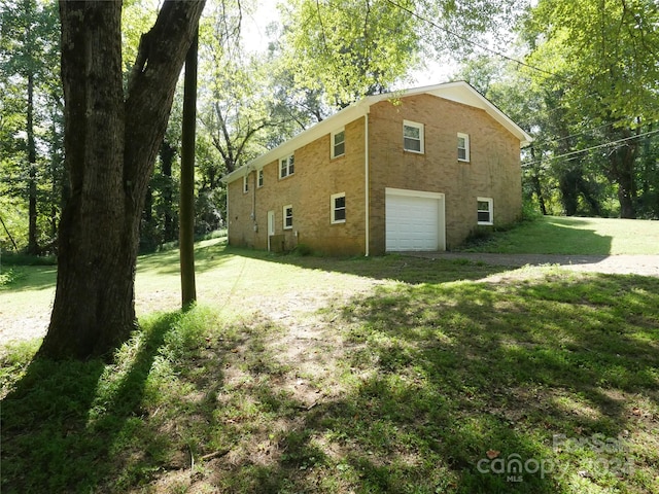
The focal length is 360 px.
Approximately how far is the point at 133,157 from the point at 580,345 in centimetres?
489

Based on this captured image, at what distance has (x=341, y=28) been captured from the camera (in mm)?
8281

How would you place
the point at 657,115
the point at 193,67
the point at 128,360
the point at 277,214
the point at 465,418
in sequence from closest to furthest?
the point at 465,418, the point at 128,360, the point at 193,67, the point at 657,115, the point at 277,214

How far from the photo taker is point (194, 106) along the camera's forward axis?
4859 millimetres

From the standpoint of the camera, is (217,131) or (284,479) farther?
(217,131)

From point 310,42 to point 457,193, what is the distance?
814 centimetres

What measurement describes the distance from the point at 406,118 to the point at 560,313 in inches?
390

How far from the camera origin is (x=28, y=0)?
742 inches

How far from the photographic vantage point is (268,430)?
248 centimetres

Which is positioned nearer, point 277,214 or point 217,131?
point 277,214

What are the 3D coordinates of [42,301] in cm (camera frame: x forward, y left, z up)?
(724, 580, -109)

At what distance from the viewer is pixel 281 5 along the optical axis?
8477mm

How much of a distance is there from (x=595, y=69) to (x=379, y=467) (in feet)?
26.9

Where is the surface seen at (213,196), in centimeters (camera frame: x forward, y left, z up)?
(2967, 960, 422)

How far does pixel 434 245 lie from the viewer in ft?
44.4

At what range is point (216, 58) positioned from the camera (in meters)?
6.95

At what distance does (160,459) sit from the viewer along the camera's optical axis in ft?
7.41

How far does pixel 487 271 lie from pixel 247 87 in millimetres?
6455

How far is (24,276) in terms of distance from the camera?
42.3ft

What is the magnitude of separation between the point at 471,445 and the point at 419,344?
1.46m

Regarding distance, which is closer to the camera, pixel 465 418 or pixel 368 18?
pixel 465 418

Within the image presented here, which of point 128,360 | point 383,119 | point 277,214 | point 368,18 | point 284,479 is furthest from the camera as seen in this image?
point 277,214

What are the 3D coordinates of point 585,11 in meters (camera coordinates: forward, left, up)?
(7.09, -5.07, 4.66)
